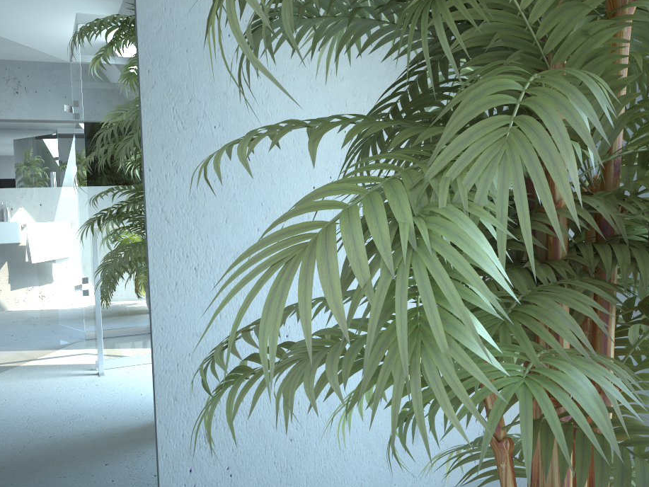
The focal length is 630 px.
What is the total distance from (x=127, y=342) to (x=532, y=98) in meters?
1.35

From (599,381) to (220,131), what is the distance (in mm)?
1343

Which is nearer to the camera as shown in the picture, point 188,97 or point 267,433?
point 188,97

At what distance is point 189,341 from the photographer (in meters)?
1.70

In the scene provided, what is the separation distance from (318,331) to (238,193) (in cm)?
107

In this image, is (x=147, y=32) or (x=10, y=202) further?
(x=147, y=32)

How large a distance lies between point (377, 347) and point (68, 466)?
139 cm

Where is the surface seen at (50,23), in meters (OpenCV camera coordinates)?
(-0.68, -0.55, 1.54)

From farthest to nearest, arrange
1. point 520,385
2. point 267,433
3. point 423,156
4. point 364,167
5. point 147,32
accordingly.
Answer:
point 267,433 > point 147,32 > point 423,156 > point 364,167 > point 520,385

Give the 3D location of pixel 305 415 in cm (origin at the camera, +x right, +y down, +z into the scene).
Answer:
(-6, 51, 186)

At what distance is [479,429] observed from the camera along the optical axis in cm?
212

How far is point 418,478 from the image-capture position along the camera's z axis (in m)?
2.03

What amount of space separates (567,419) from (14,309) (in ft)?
4.27

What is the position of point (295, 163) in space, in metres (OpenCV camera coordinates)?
(-0.08, -0.23, 1.81)

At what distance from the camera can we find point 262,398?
5.90ft

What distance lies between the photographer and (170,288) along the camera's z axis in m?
1.68

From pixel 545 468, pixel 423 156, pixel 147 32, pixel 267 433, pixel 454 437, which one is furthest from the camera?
pixel 454 437

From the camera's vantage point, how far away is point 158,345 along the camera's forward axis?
1669 mm

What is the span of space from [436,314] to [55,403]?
139cm

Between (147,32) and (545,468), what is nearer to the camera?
(545,468)

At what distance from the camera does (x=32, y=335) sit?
156 cm

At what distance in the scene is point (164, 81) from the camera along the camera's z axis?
1.65 m

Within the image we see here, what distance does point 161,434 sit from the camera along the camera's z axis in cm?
168
